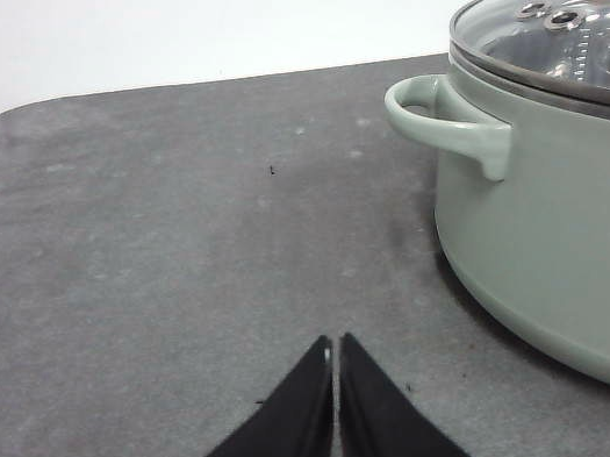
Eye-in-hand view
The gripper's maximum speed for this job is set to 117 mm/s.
Input: how far away is the steamer near x=583, y=236 from the camera in this shot
(in centimeters)
Output: 19.5 centimetres
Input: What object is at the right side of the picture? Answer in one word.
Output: Pot
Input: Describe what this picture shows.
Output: A pale green pot with a glass lid sits on a dark grey surface, with the dark tips of a gripper at the bottom of the view.
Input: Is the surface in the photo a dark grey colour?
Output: Yes, the surface is dark grey.
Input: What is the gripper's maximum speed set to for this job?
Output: The gripper's maximum speed is set to 117 mm/s.
Input: Relative to the camera, is the point at x=512, y=138 nearer than the point at x=250, y=205? Write 1 for yes and 0 for no.
Output: 1
